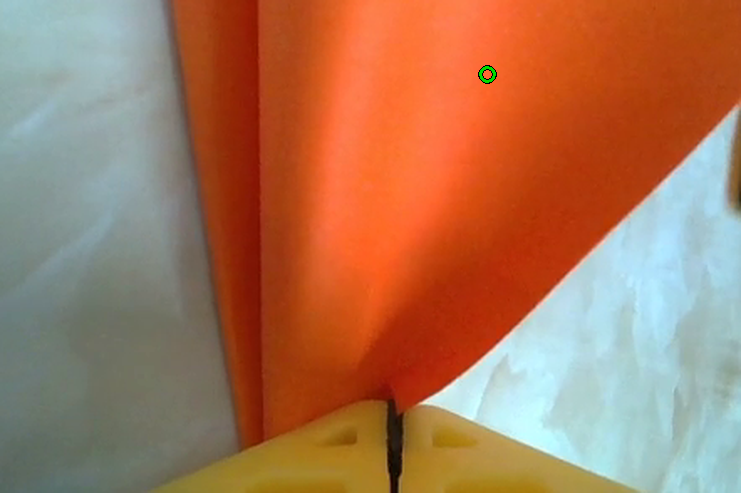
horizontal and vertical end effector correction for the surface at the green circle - Right 0.013 metres and up 0.046 metres
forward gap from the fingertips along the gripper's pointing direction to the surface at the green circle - 0.023 metres
